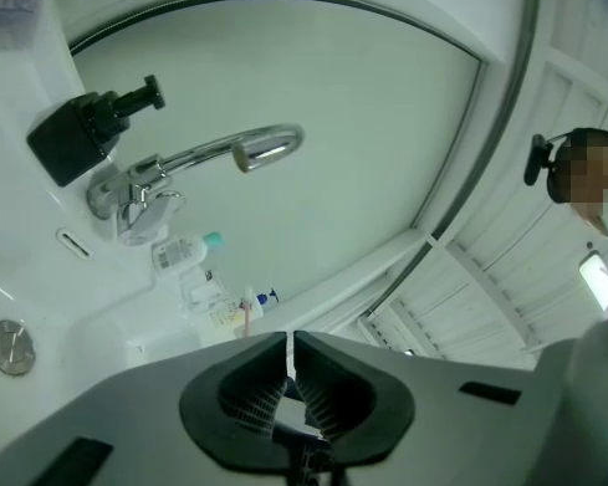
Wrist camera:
Depth check: is the spot at pixel (350, 236) in front of the spot at pixel (369, 195) from the camera's point of view? Write 1 for yes and 0 for no.
Answer: 0
Guess how far the spot at pixel (432, 318) is from the lens. Give it in cm.
Answer: ~249 cm
Depth of the spot at pixel (146, 354) from the viewer, in cm?
Answer: ~27 cm
Out of the spot at pixel (448, 343) and the spot at pixel (410, 344), which is closer in?
Answer: the spot at pixel (448, 343)
In this picture, how far from the camera is the spot at pixel (399, 266), in cm?
Answer: ~239 cm
The spot at pixel (369, 195) to the spot at pixel (448, 343), how far, in cm?
Answer: ~293 cm
